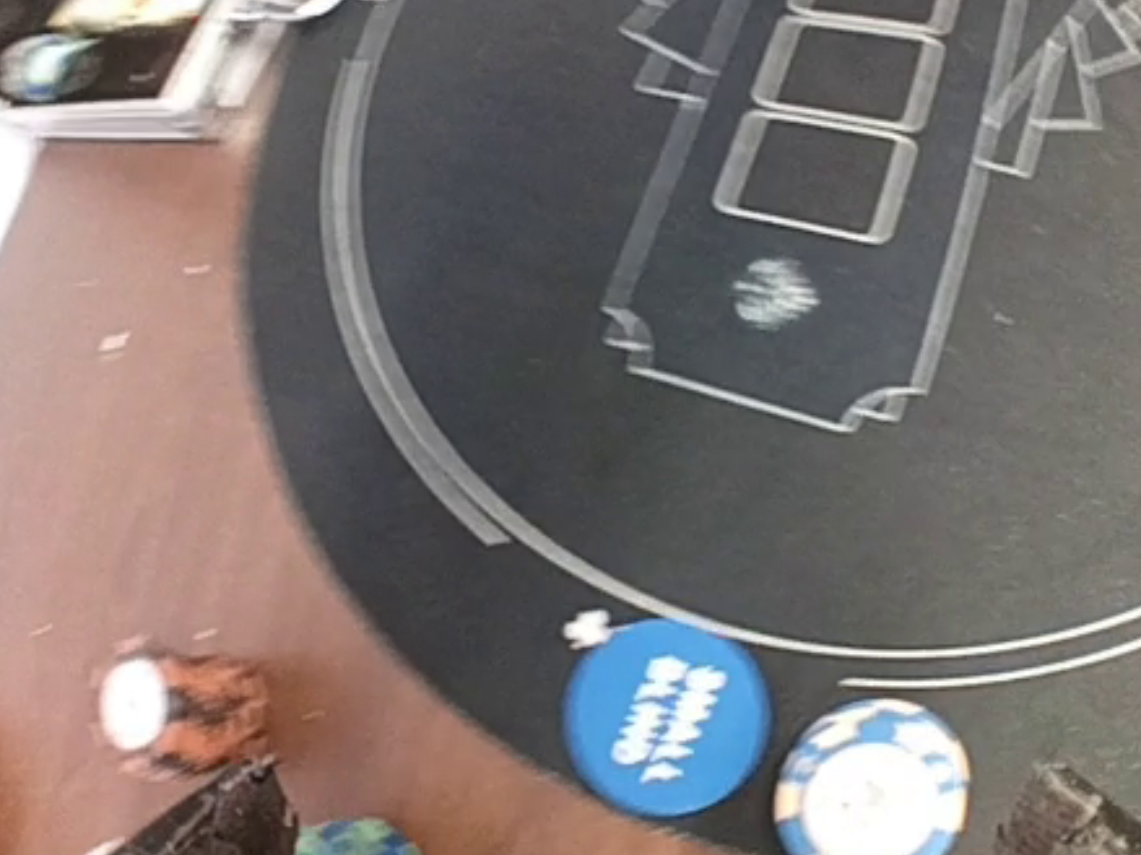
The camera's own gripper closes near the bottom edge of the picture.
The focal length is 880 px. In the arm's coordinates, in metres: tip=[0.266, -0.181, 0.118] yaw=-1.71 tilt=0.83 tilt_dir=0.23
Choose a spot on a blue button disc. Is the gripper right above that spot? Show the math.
Blue button disc: pixel (666, 713)
Where the gripper would land: (807, 752)
Gap right in the picture ≈ -0.035 m
Gap up in the picture ≈ 0.009 m
Picture right, in the arm's axes = (cos(yaw), sin(yaw)) = (cos(-1.71), sin(-1.71)) = (-0.139, -0.990)
Picture up, in the arm's axes = (-sin(yaw), cos(yaw)) = (0.990, -0.139)
Move = gap right · picture right + gap up · picture up = -0.035 · (-0.139, -0.990) + 0.009 · (0.990, -0.139) = (0.014, 0.033) m
Target = tip + move = (0.266, -0.181) + (0.014, 0.033) = (0.280, -0.148) m
Length of the move = √(0.014² + 0.033²) = 0.036 m
Lined up (within 0.02 m)? 0.036 ≥ 0.02, so no
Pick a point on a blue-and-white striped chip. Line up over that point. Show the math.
Blue-and-white striped chip: pixel (871, 791)
Where the gripper would land: (807, 752)
Gap right in the picture ≈ 0.014 m
Gap up in the picture ≈ -0.009 m
Picture right, in the arm's axes = (cos(yaw), sin(yaw)) = (cos(-1.71), sin(-1.71)) = (-0.139, -0.990)
Picture up, in the arm's axes = (-sin(yaw), cos(yaw)) = (0.990, -0.139)
Move = gap right · picture right + gap up · picture up = 0.014 · (-0.139, -0.990) + (-0.009) · (0.990, -0.139) = (-0.011, -0.013) m
Target = tip + move = (0.266, -0.181) + (-0.011, -0.013) = (0.255, -0.194) m
Length of the move = √((-0.011)² + (-0.013)²) = 0.017 m
Already lined up (within 0.02 m)? 0.017 < 0.02, so yes
